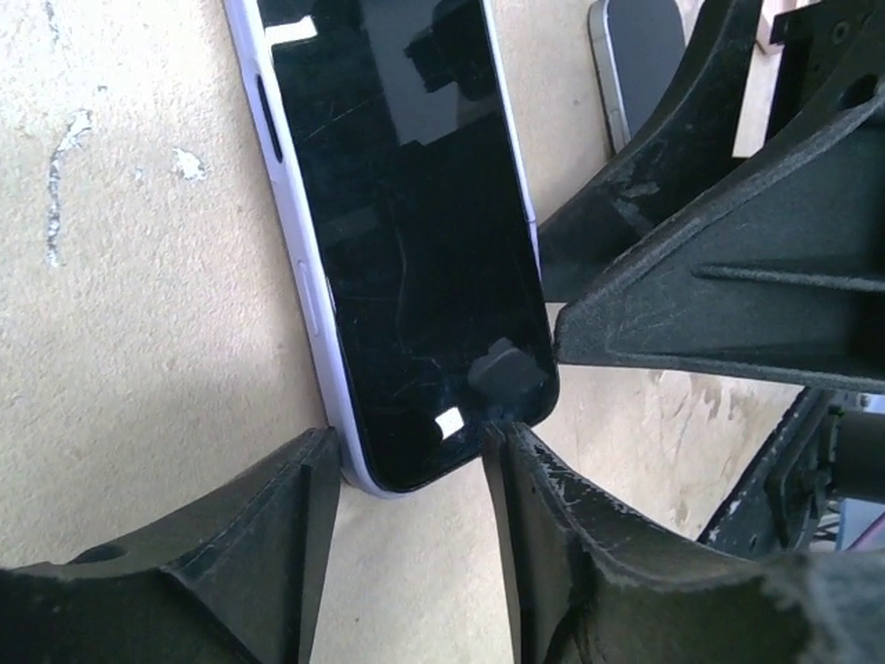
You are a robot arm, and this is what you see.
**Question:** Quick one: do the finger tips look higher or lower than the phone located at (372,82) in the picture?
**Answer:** lower

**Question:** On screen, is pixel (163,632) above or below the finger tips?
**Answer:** below

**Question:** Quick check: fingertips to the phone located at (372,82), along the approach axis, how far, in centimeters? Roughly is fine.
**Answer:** 6

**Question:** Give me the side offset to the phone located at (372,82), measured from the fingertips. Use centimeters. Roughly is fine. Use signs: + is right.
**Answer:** -1

